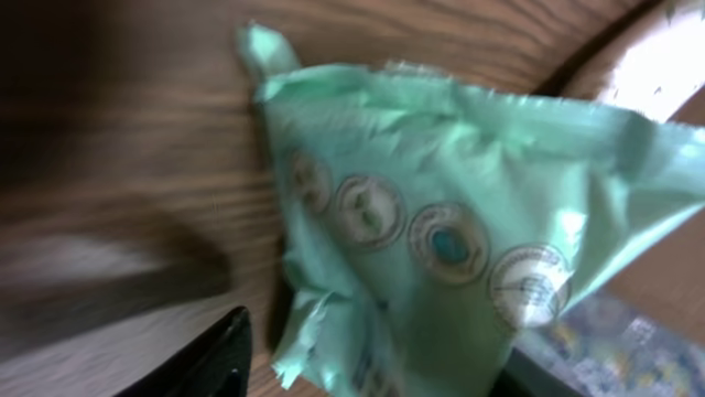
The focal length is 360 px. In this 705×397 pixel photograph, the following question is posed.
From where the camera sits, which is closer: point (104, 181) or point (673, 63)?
point (104, 181)

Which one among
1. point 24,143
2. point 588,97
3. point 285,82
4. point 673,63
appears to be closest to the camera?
point 24,143

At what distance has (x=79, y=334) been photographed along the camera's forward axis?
0.261ft

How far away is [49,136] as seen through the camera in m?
0.060

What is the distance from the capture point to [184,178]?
7.9 centimetres

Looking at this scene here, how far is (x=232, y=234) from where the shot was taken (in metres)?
0.095

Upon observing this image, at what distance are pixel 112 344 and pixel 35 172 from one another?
0.156 ft

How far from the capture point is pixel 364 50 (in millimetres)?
96

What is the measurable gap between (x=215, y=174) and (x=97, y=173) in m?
0.023

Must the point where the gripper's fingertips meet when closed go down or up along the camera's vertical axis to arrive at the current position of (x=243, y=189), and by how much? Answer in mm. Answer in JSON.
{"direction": "up", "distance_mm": 37}

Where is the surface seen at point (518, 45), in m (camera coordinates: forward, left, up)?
(0.147, -0.070, 0.063)

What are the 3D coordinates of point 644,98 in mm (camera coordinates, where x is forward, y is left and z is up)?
(177, -148, 49)

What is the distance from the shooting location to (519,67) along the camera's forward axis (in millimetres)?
156

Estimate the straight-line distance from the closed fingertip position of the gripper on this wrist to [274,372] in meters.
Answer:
0.062

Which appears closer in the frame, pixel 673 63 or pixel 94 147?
pixel 94 147

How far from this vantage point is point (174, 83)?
0.069 meters

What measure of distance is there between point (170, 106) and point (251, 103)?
0.058ft

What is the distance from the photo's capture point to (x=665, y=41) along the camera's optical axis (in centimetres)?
17.9

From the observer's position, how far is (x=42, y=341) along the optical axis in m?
0.075

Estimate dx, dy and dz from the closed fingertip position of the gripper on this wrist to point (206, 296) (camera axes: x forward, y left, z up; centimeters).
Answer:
(0.4, 4.0, 0.7)

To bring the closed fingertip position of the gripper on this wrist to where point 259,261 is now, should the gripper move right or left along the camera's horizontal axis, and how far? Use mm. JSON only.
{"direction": "left", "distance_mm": 27}

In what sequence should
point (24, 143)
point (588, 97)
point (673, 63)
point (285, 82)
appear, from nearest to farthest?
point (24, 143) < point (285, 82) < point (588, 97) < point (673, 63)

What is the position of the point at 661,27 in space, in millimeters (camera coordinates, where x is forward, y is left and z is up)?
(180, -158, 86)

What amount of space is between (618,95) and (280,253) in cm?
16.9

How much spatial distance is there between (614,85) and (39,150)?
207 millimetres

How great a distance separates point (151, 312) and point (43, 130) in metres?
0.051

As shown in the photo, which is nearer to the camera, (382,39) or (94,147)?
(94,147)
